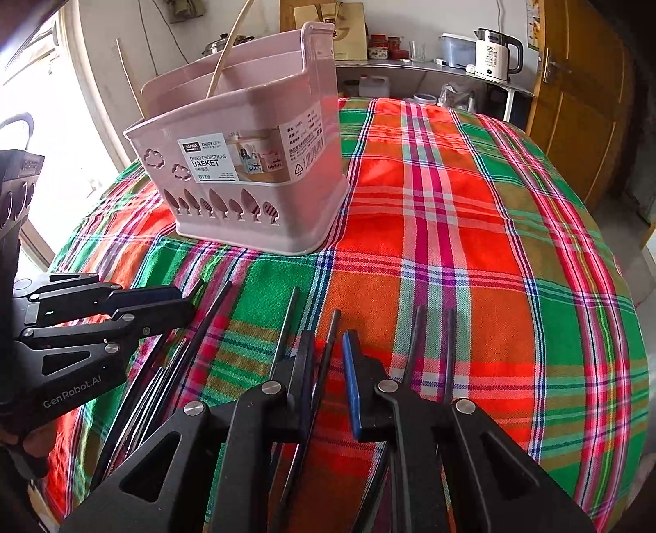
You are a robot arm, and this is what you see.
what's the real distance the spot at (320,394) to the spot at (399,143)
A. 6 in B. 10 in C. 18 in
B.
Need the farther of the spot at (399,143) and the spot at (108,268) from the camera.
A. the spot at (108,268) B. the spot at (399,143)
B.
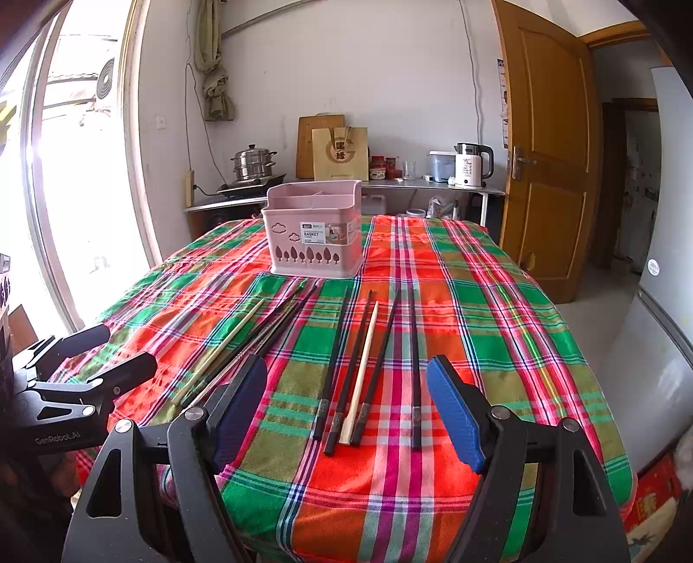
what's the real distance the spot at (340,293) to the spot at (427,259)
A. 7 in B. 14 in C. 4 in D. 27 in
A.
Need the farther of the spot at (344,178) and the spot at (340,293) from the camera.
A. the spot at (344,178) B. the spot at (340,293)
A.
